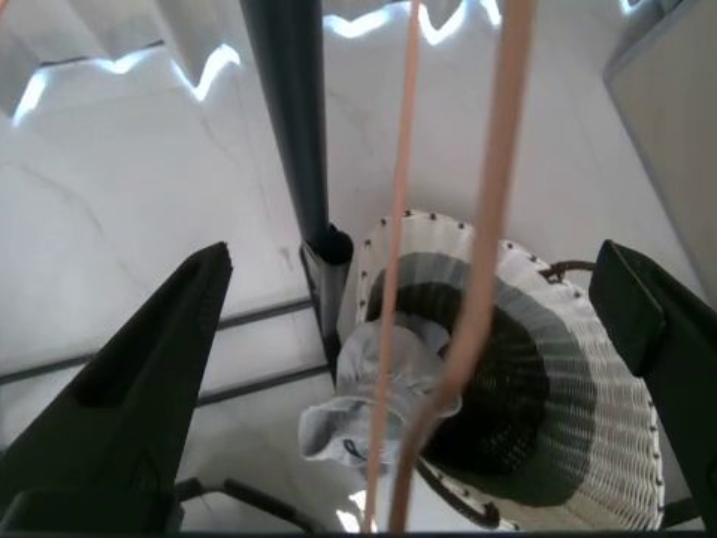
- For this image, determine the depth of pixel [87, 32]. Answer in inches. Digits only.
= 40.4
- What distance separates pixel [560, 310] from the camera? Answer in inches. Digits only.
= 29.3
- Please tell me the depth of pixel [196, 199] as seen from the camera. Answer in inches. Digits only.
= 43.0
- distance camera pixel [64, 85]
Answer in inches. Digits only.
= 44.0
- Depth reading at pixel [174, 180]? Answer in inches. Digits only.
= 43.2
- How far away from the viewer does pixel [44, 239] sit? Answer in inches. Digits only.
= 41.5
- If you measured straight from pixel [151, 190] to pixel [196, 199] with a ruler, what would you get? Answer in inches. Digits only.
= 3.9
